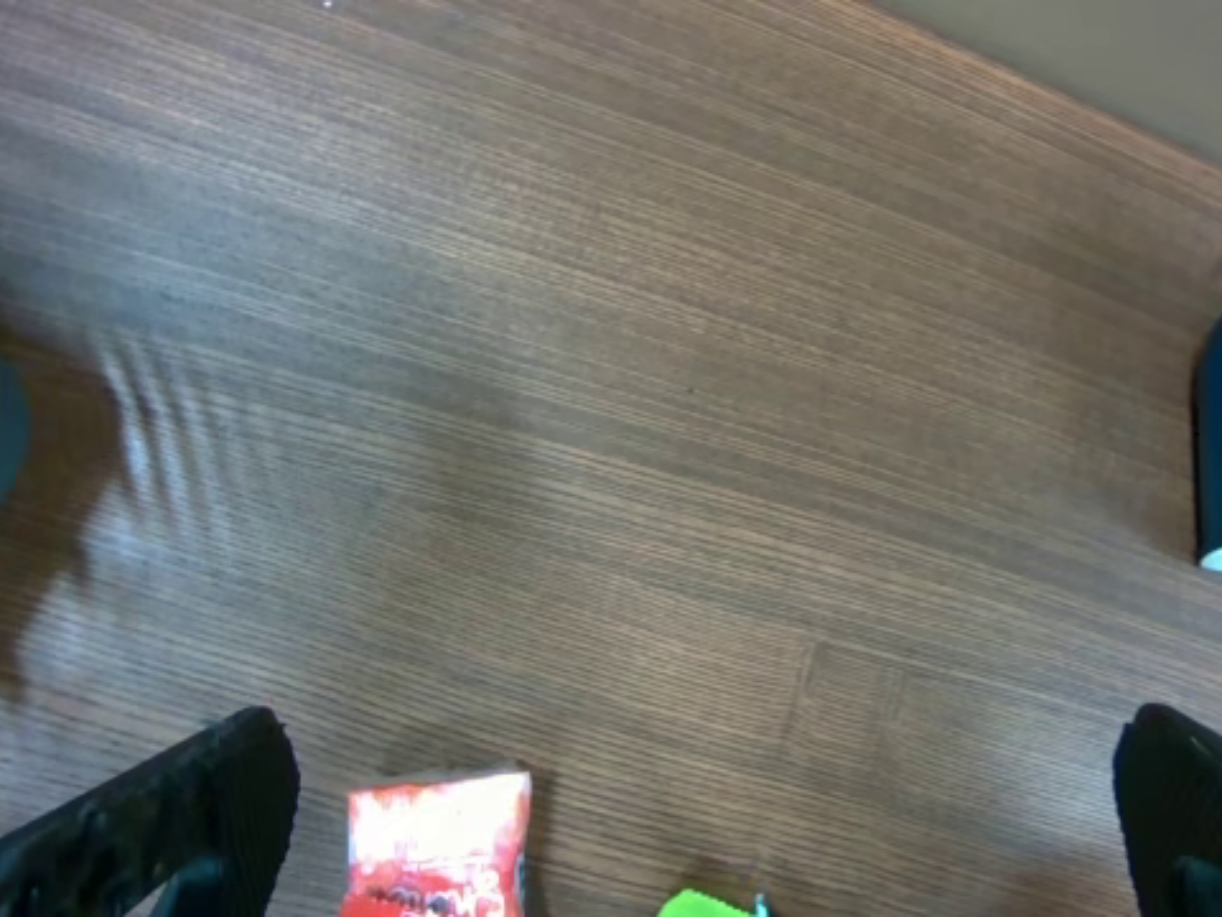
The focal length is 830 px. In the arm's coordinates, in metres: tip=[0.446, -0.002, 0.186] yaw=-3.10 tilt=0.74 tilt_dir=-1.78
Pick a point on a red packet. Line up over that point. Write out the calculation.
Red packet: at (439, 829)
Going straight down, the gripper lands at: (578, 698)
Error right in the picture ≈ -0.040 m
Error up in the picture ≈ -0.035 m
Picture right, in the arm's axes = (cos(yaw), sin(yaw)) = (cos(-3.10), sin(-3.10)) = (-0.999, -0.042)
Picture up, in the arm's axes = (-sin(yaw), cos(yaw)) = (0.042, -0.999)
Move = error right × picture right + error up × picture up = -0.040 × (-0.999, -0.042) + (-0.035) × (0.042, -0.999) = (0.038, 0.037) m
Target = tip + move = (0.446, -0.002) + (0.038, 0.037) = (0.484, 0.035) m
Distance to move = √(0.038² + 0.037²) = 0.053 m
Lined up before moving (within 0.02 m)? 0.053 ≥ 0.02, so no
